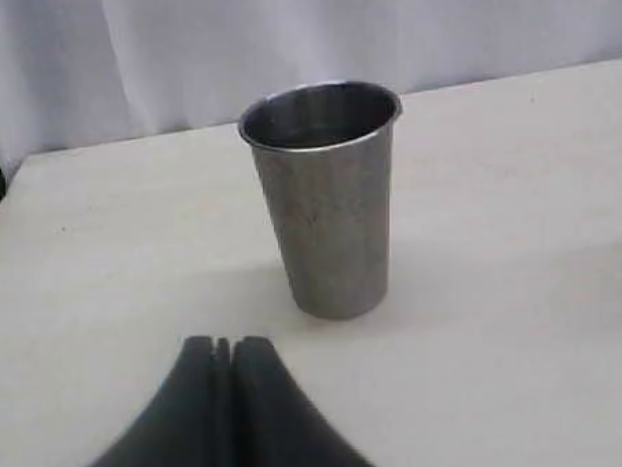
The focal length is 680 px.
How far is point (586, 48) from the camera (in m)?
0.641
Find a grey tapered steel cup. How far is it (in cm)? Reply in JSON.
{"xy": [330, 234], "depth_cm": 37.0}
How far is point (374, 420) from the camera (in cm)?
34.0
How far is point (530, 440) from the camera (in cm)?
31.4
